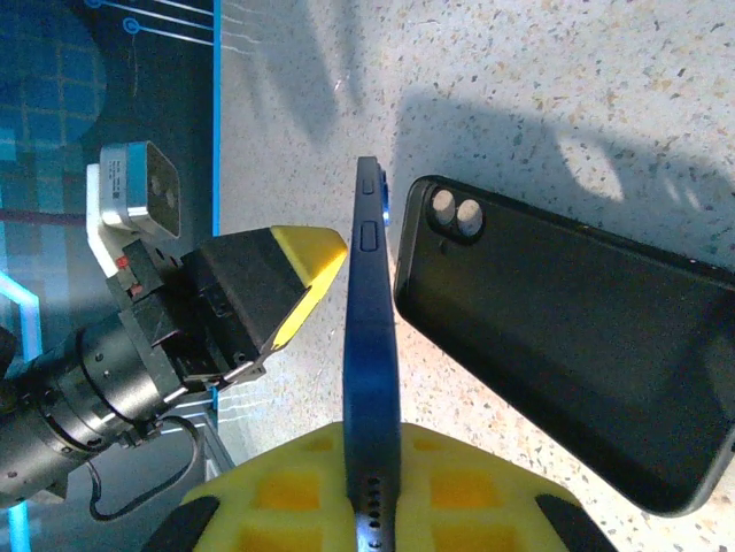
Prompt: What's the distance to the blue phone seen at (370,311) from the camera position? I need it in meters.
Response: 0.075 m

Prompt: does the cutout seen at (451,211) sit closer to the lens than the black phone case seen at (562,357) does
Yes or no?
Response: No

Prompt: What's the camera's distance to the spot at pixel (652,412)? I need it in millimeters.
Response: 133 mm

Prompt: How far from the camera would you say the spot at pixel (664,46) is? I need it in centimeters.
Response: 13.1 cm

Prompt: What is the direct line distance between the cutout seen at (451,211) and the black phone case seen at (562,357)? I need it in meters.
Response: 0.083 m

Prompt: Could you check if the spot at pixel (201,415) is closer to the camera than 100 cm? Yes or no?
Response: Yes

